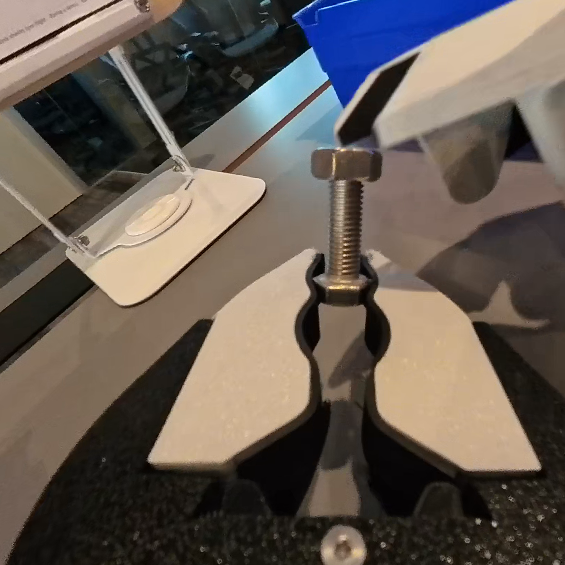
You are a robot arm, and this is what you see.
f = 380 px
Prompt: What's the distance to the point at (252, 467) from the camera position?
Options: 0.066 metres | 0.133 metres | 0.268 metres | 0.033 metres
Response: 0.066 metres

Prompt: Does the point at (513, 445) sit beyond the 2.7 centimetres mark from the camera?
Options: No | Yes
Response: Yes

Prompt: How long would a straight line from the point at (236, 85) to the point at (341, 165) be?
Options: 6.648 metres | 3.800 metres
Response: 3.800 metres

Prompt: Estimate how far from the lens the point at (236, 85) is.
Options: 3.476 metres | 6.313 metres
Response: 3.476 metres

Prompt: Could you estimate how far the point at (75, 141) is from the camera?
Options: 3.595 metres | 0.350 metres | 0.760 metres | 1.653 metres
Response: 3.595 metres

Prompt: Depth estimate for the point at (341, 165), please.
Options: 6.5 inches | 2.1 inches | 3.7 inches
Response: 3.7 inches

